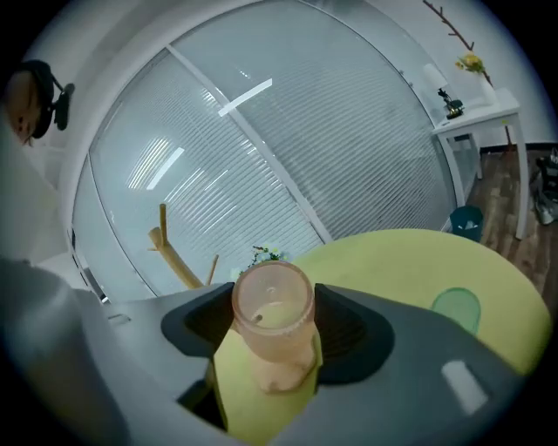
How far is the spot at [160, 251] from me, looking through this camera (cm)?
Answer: roughly 15.5 centimetres
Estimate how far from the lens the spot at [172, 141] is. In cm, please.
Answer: roughly 47.4 centimetres
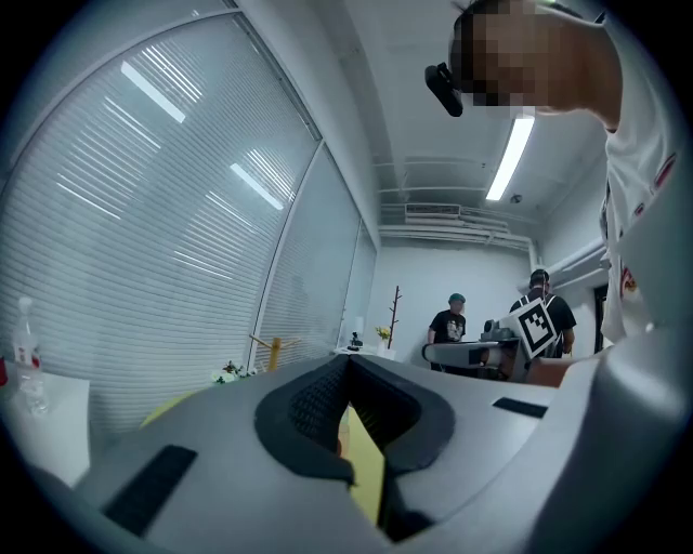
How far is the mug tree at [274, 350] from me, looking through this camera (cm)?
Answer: roughly 37.7 centimetres
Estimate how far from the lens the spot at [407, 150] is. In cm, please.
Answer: roughly 189.4 centimetres
